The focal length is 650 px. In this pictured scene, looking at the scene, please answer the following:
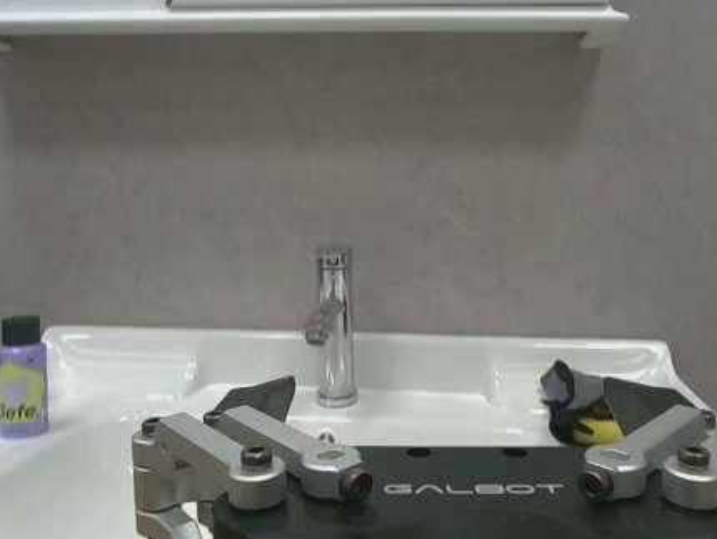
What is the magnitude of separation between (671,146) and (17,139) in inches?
33.32

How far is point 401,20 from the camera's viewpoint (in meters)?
0.69

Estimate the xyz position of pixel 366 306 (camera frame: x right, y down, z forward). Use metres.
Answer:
(0.011, 0.047, 0.854)

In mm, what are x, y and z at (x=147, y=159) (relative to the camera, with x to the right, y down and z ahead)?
(-273, -144, 873)

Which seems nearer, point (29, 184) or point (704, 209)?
point (704, 209)

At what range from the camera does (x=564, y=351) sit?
79.7 centimetres

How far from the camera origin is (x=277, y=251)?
0.86m

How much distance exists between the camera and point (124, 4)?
743 millimetres

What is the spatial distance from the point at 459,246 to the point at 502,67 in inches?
9.02

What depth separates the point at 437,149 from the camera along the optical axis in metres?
0.81

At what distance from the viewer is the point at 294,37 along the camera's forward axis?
821 millimetres

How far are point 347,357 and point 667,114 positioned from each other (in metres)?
0.49

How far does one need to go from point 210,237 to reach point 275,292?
11.1 centimetres

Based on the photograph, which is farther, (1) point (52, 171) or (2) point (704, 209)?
(1) point (52, 171)

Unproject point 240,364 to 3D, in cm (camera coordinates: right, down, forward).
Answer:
(-14.9, 12.1, 85.9)

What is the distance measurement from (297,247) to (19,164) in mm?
391

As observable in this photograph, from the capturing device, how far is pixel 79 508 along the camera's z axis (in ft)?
2.15

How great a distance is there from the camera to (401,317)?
2.787ft

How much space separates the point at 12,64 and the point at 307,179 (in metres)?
0.42

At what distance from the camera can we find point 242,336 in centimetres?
86.1
